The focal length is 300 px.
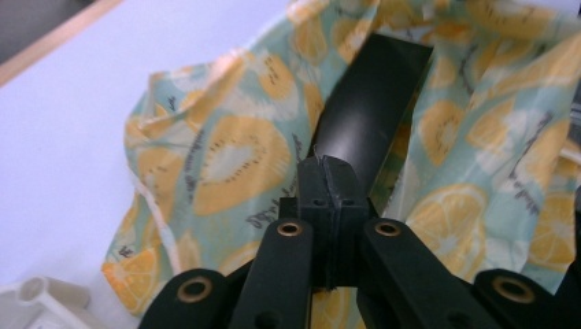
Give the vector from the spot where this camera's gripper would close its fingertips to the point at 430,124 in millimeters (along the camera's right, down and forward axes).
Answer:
(81, -34, 77)

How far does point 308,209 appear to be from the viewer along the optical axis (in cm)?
8.0

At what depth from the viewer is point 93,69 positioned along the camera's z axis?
0.32m

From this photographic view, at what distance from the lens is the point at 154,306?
0.05 metres

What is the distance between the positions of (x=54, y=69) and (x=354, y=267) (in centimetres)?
39.7

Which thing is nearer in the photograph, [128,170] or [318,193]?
[318,193]

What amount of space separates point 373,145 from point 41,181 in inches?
10.63

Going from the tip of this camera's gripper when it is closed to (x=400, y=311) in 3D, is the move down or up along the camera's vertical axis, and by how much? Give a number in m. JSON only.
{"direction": "down", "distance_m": 0.019}

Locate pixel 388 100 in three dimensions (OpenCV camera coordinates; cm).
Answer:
(6.3, -4.1, 19.1)

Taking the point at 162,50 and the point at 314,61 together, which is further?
the point at 162,50

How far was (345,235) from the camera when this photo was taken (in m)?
0.08

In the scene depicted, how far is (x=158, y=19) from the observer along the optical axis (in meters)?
0.36

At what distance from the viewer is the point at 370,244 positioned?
0.222 ft

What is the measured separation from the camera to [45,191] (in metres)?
0.24

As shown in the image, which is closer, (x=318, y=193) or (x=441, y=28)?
(x=318, y=193)

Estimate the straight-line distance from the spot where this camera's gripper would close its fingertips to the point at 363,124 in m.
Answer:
0.09

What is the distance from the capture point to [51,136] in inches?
10.82

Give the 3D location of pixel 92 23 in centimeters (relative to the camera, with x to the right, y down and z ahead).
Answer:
(-24.9, -17.7, 37.0)

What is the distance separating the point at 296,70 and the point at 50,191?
0.23m

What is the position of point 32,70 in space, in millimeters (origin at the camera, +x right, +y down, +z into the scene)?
(-290, -106, 331)

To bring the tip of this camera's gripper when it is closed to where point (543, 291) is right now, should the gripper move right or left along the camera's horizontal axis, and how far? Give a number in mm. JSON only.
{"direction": "right", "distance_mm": 38}

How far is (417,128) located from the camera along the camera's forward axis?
7.42 inches

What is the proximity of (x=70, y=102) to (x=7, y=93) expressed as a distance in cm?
8.0

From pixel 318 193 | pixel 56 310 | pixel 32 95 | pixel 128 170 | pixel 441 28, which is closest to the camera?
pixel 318 193

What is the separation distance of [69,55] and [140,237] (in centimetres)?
28.1

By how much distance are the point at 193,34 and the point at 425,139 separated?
0.919ft

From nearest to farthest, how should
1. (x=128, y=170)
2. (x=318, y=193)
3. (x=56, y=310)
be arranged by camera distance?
(x=318, y=193)
(x=56, y=310)
(x=128, y=170)
